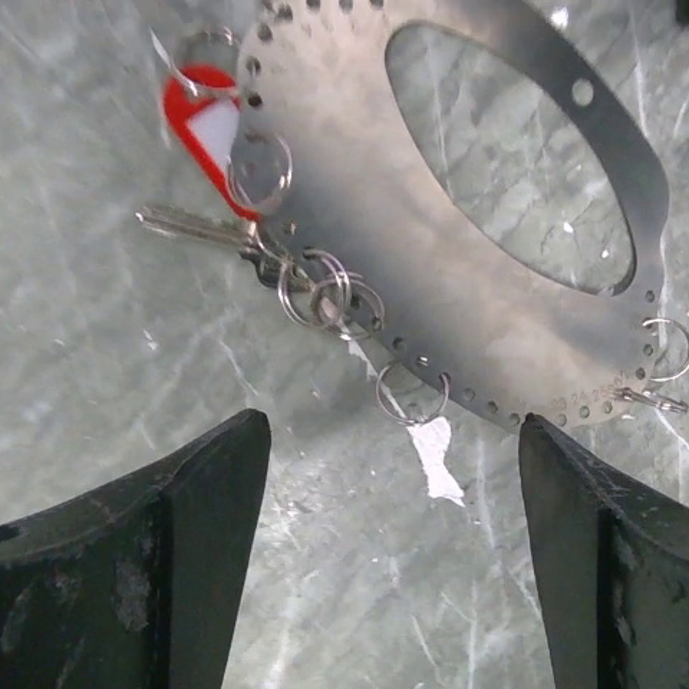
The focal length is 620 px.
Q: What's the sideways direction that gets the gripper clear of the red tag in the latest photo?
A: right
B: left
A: A
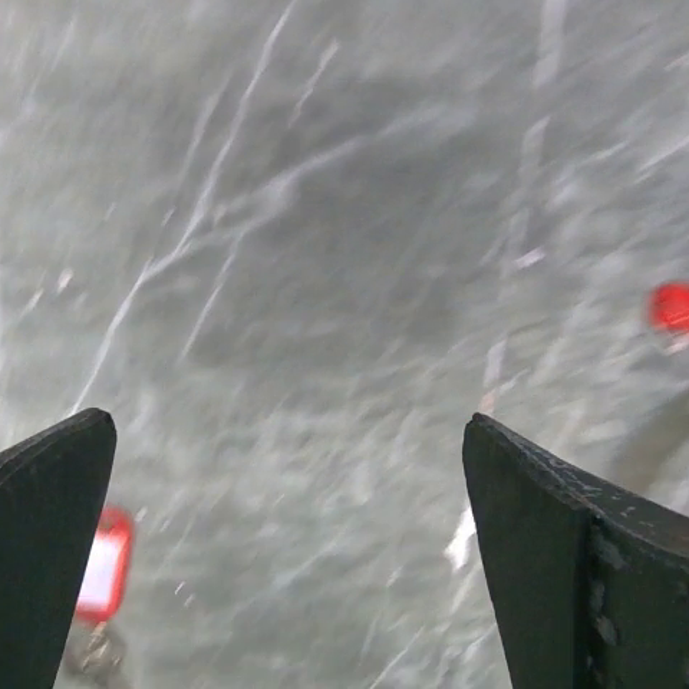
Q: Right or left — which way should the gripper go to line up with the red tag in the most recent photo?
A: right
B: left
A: B
